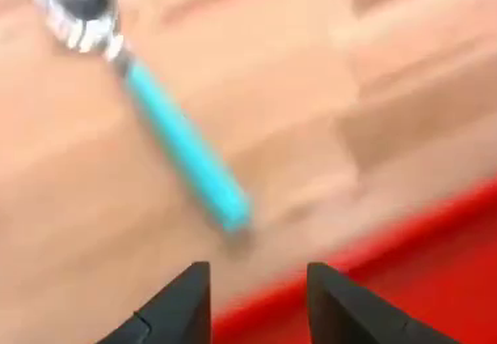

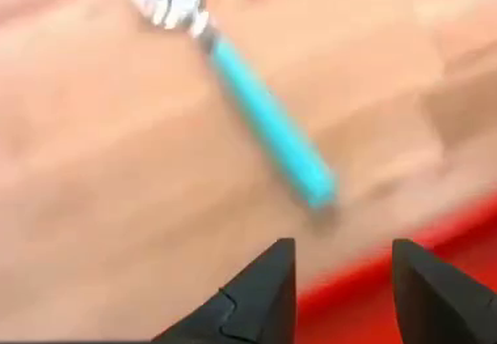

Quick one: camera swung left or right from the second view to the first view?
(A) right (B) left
(A)
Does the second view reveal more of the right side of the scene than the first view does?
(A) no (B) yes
(A)
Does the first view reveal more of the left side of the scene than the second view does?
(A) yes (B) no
(B)
